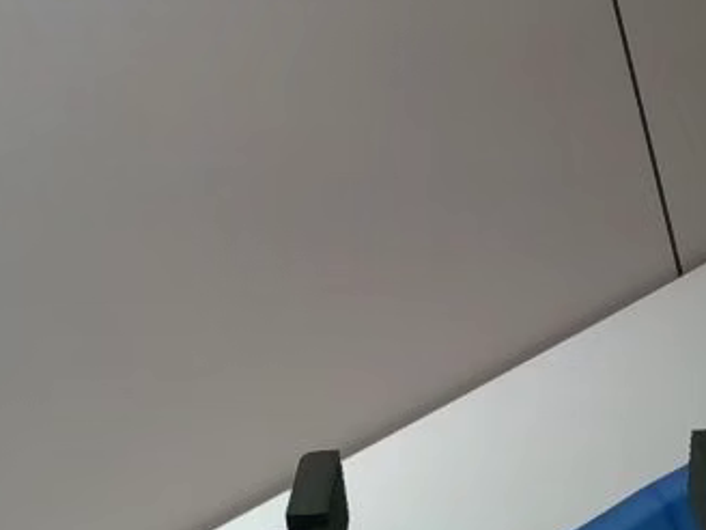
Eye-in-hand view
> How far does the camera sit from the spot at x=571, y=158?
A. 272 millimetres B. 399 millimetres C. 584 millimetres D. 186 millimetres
C
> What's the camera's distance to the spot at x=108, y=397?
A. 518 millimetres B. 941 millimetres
A
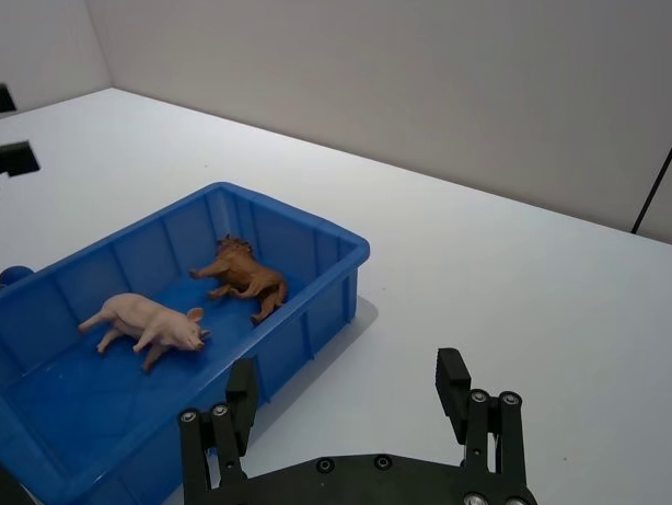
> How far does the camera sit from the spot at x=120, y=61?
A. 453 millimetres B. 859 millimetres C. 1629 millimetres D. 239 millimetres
B
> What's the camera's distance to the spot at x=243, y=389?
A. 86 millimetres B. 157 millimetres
B
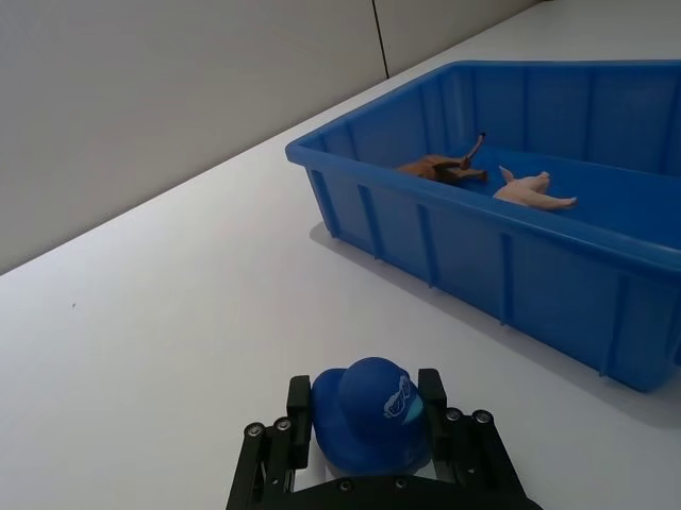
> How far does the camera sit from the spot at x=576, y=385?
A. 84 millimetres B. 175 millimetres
B
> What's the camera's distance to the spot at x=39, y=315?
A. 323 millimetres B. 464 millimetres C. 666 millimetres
A
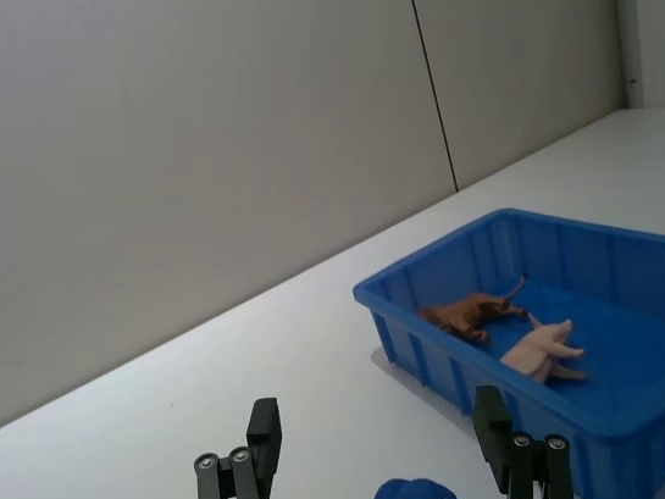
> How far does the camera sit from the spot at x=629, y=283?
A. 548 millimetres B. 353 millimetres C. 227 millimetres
B
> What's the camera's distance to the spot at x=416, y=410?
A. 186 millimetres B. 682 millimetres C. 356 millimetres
C
